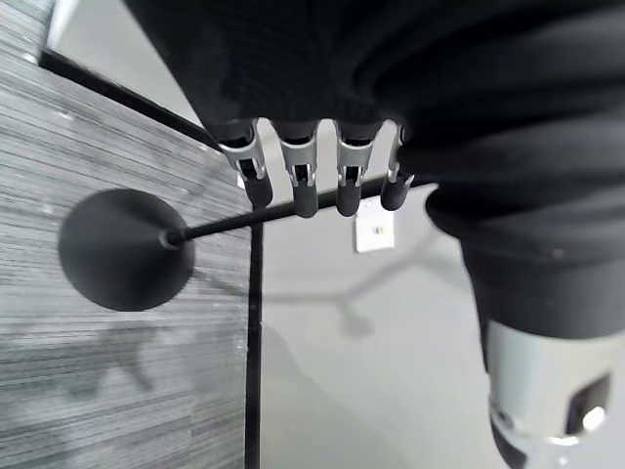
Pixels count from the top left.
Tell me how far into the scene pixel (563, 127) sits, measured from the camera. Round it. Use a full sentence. The distance from the camera to pixel (563, 127) is 0.05 m.
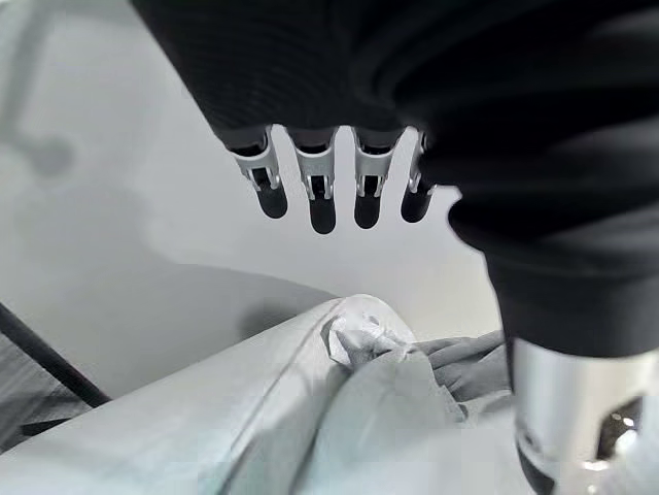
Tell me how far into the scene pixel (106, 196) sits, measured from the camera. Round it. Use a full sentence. The distance from the camera to pixel (106, 196) is 0.47 m.
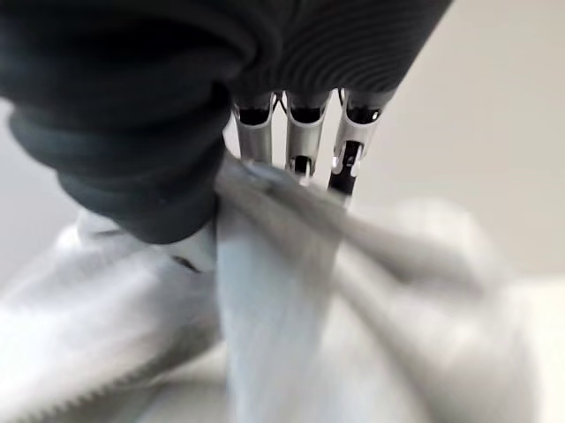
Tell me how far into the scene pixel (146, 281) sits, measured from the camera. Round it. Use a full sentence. The distance from the camera to pixel (146, 281) is 0.13 m.
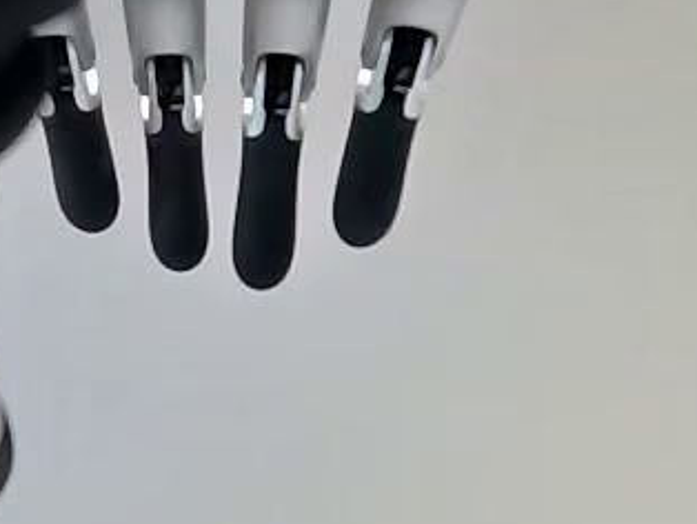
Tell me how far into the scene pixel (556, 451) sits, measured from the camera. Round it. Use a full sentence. The distance from the camera to pixel (556, 451) is 0.48 m.
